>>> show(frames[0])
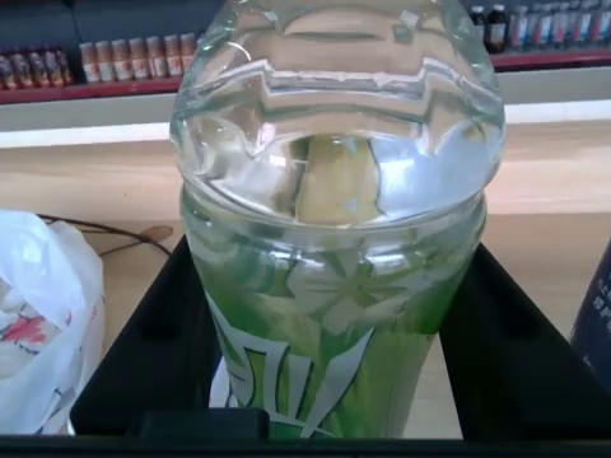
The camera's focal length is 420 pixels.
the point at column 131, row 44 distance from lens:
176 centimetres
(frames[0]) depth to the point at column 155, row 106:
48 centimetres
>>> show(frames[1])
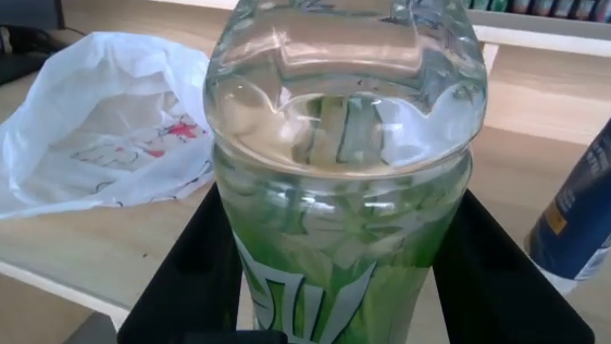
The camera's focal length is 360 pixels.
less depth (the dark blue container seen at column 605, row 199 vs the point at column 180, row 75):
the dark blue container seen at column 605, row 199
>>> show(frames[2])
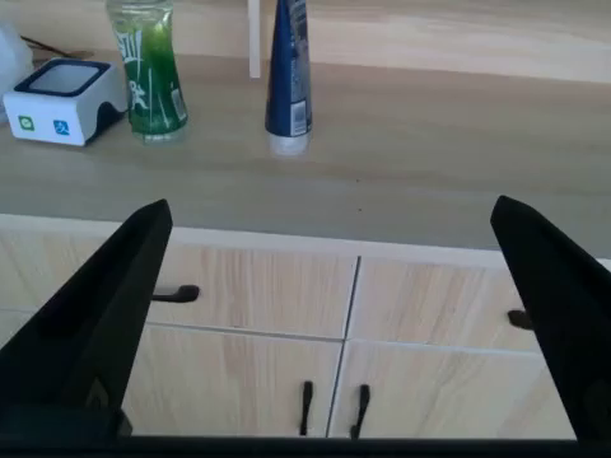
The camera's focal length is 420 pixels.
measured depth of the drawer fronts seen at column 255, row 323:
44 centimetres
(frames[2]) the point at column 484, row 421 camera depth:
61 centimetres
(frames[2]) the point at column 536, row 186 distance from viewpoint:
49 centimetres
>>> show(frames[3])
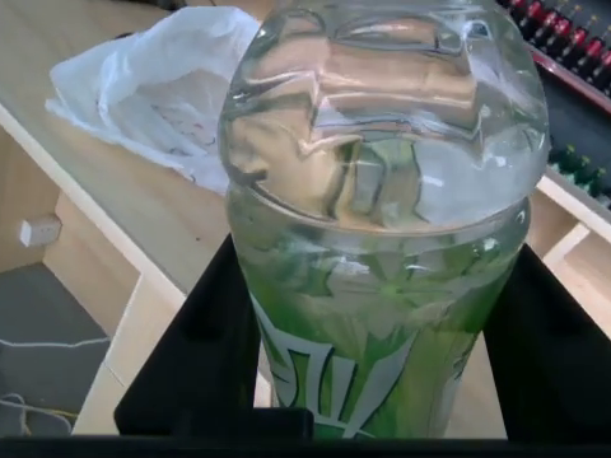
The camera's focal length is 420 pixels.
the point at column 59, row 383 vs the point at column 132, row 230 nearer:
the point at column 132, row 230
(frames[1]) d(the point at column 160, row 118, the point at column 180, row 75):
8 centimetres
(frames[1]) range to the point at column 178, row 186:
40 centimetres
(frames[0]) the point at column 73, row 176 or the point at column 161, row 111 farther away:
the point at column 73, row 176
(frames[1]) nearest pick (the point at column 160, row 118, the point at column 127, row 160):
the point at column 127, row 160
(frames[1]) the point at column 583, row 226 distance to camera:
28 centimetres
